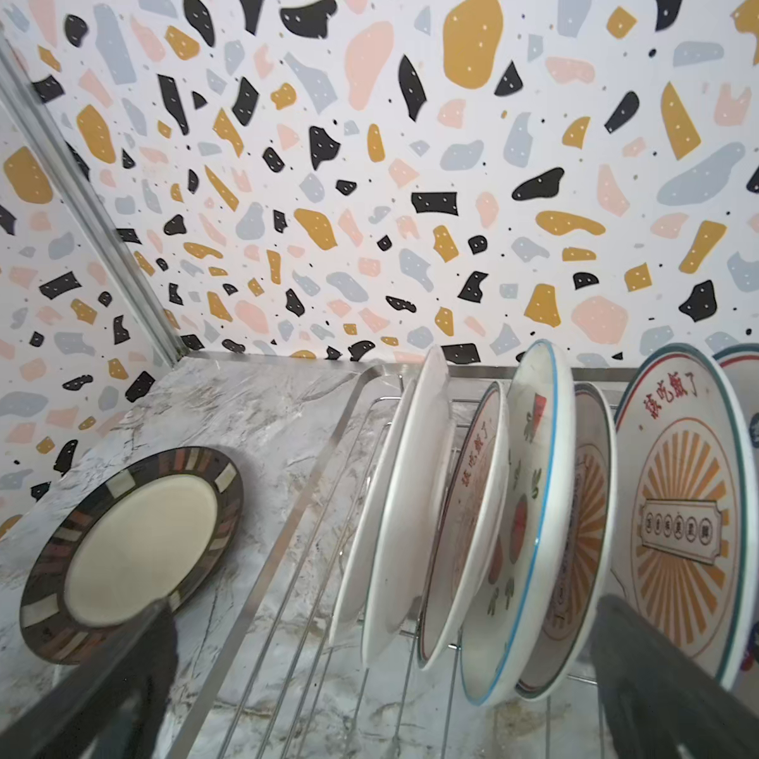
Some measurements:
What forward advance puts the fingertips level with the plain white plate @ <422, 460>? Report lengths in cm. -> Looks like 12 cm.
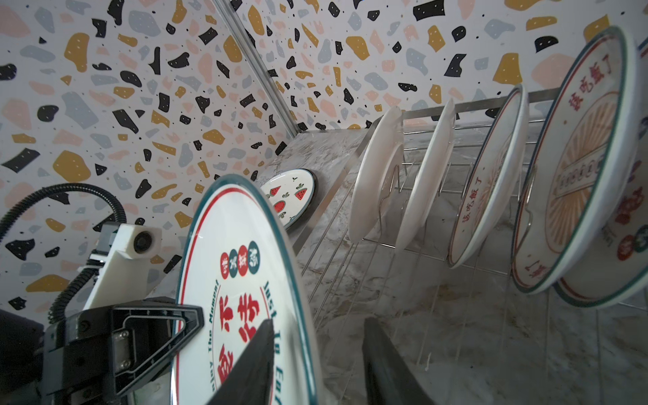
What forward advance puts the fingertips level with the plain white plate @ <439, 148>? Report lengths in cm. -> Looks like 15 cm.
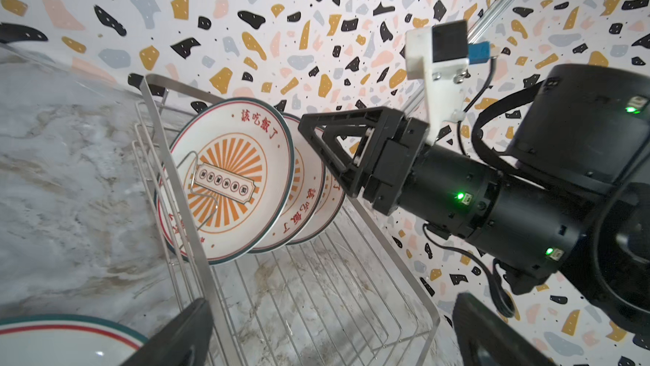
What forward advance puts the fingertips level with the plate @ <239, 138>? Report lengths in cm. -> Looks like 22 cm.
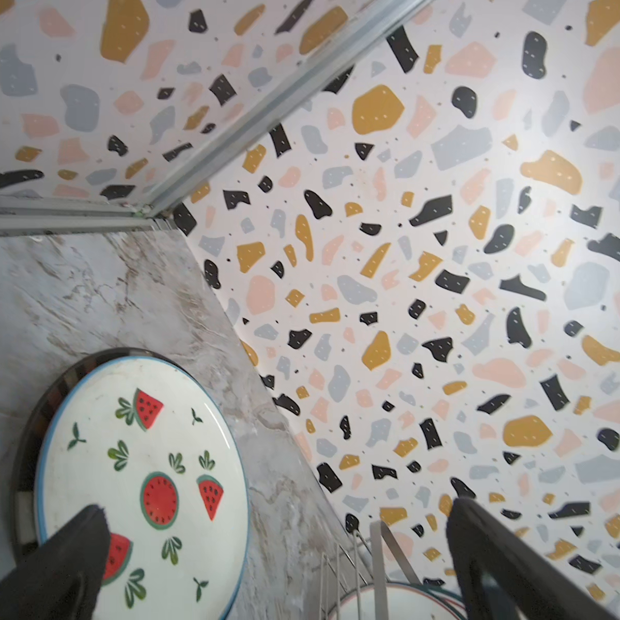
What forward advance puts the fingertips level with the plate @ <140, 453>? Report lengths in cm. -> Looks like 15 cm.
